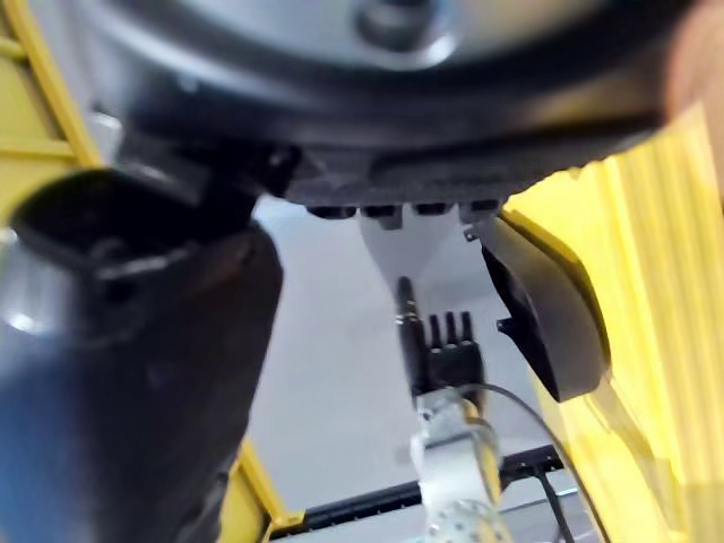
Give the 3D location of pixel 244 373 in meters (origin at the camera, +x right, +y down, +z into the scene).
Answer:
(-0.022, 0.017, 0.061)

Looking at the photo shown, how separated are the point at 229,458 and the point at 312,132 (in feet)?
0.204

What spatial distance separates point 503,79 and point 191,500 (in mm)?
85

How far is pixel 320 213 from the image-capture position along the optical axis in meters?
0.098

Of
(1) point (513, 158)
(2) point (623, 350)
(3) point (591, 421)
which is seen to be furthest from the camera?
(3) point (591, 421)

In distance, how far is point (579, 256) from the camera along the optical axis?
0.704 feet

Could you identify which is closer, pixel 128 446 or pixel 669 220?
pixel 128 446

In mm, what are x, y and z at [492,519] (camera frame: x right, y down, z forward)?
(94, 184, 259)

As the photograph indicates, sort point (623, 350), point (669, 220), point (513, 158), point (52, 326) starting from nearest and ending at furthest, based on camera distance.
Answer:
point (52, 326) < point (513, 158) < point (669, 220) < point (623, 350)

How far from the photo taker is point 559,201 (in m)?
0.216

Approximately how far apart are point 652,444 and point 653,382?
50mm

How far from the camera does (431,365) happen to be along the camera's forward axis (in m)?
0.339

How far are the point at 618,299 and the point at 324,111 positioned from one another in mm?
198

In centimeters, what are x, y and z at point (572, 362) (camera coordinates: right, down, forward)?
(14.1, 5.9, 23.6)

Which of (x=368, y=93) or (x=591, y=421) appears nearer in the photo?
(x=368, y=93)

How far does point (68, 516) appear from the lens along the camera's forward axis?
0.146 feet

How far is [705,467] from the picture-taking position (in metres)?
0.186

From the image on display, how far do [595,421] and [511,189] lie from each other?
30.4cm

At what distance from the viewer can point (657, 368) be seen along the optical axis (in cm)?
17.0

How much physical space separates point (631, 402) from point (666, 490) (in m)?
0.051

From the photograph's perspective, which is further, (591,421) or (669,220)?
(591,421)

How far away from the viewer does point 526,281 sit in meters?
0.239

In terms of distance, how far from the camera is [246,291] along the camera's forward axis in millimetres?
57
